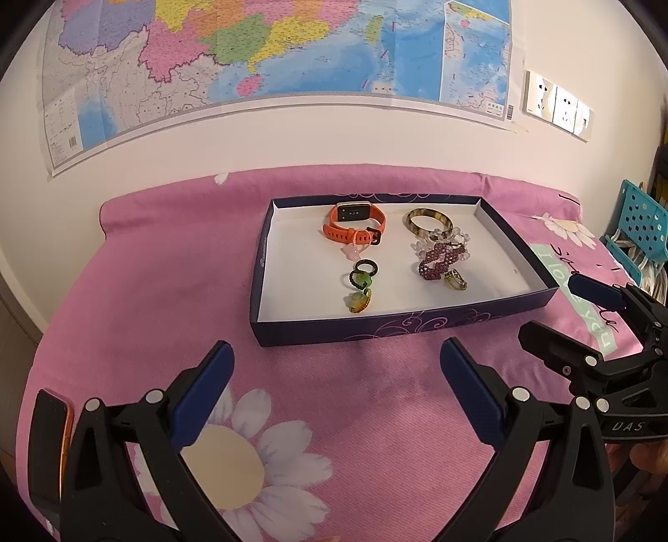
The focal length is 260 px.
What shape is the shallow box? The shallow box is rectangular.
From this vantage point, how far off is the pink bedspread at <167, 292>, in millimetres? 224 mm
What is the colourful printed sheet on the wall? It is a map.
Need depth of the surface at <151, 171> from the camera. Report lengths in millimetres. 326 mm
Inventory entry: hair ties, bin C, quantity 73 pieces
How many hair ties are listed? 73 pieces
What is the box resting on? A pink floral cloth
